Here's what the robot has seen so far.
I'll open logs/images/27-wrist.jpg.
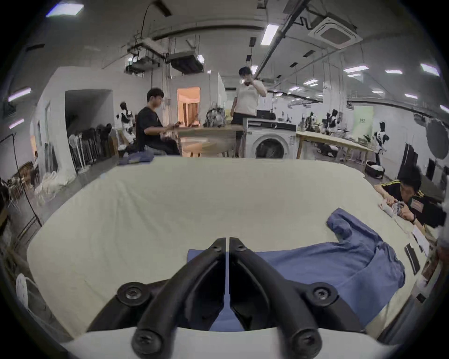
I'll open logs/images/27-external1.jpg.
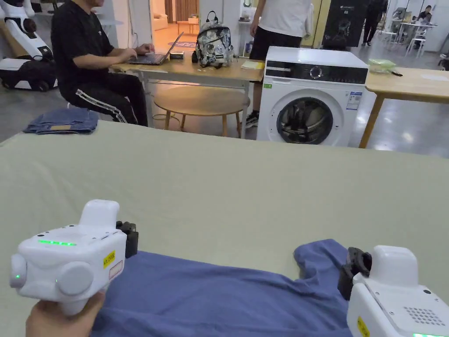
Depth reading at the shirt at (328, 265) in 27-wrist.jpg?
23.4 cm
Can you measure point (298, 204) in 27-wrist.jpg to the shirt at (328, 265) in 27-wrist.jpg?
26.8 cm
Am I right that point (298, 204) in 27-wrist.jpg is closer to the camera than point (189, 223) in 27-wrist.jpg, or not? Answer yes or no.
no
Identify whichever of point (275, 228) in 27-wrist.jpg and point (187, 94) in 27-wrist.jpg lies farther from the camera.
point (187, 94) in 27-wrist.jpg
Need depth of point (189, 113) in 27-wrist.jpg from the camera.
585.1 cm
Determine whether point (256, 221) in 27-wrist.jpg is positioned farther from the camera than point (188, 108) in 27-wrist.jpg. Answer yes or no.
no
